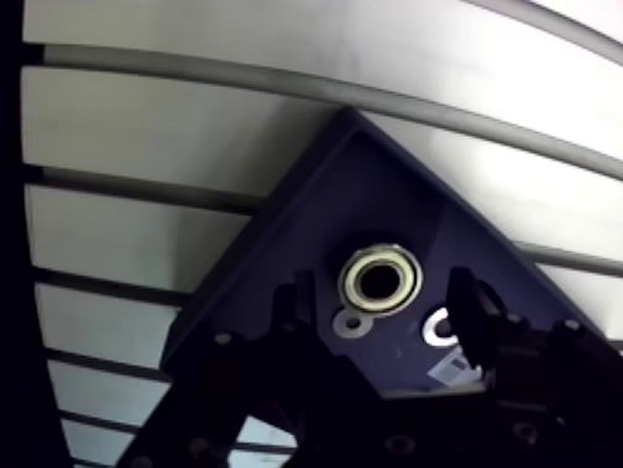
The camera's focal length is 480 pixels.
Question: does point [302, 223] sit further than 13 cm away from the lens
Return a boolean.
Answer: True

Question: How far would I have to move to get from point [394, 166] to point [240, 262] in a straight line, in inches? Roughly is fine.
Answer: Somewhere around 3 in.

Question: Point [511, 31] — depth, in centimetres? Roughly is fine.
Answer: That's 16 cm.

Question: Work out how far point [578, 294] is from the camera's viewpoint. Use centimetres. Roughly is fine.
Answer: Estimated at 22 cm.

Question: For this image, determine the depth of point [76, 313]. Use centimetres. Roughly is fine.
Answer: It's roughly 20 cm from the lens.

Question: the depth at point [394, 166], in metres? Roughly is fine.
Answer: Roughly 0.18 m.

